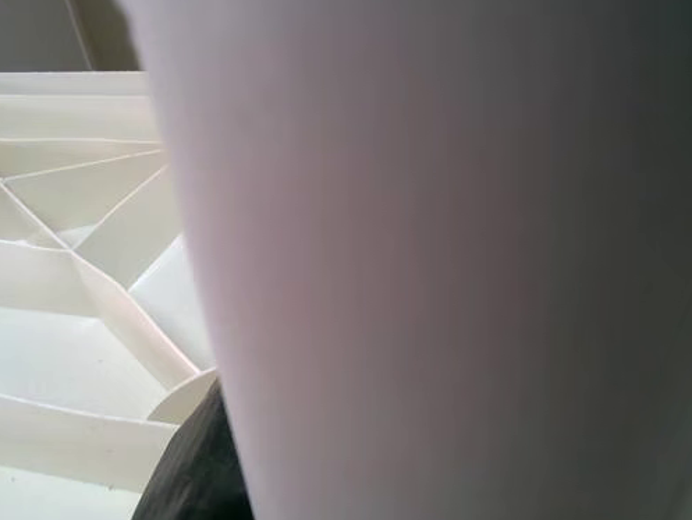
Q1. how far apart the surface at [663, 427] and the surface at [197, 434]
Give it in inches.
A1. 2.1 in

Q2. what depth is the surface at [687, 409] at
Give it in inches.
A2. The depth is 2.4 in.

Q3. distance from camera to the surface at [533, 361] (inches)?
A3. 2.1 in, roughly.

Q4. If I'm looking through this camera, how far away is the surface at [426, 483] (inches)?
A4. It's roughly 2.4 in from the lens.

Q5. distance from the surface at [533, 361] to the surface at [277, 307] (inches)?
A5. That's roughly 1.1 in.

